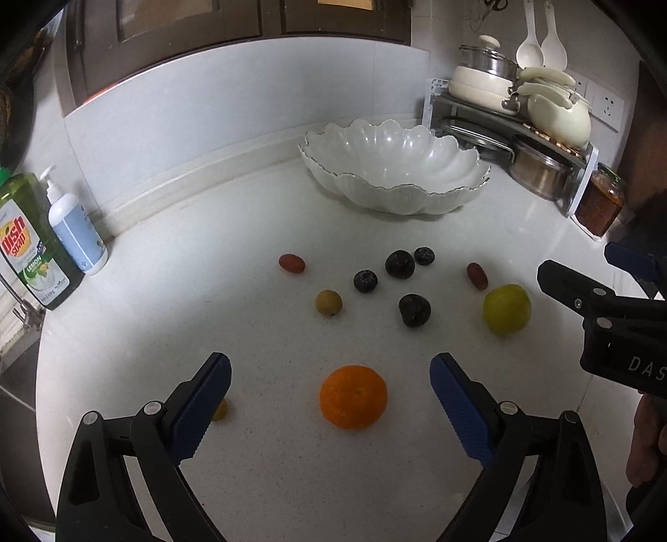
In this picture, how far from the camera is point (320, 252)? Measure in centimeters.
Point (320, 252) sits about 27.7 cm away.
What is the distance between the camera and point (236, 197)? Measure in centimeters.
Point (236, 197) sits about 36.4 cm away.
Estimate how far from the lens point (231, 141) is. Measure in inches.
Maybe 14.7 in.
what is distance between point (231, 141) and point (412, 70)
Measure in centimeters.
My estimate is 45.8 cm.
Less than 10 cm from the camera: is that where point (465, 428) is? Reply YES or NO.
YES
